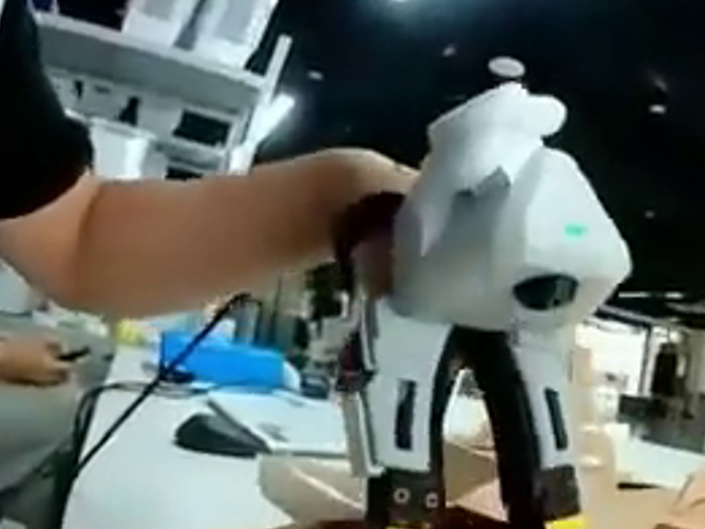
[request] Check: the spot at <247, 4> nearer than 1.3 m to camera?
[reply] no
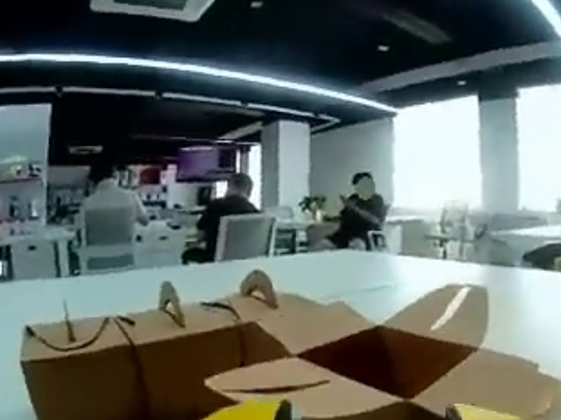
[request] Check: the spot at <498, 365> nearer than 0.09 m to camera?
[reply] no
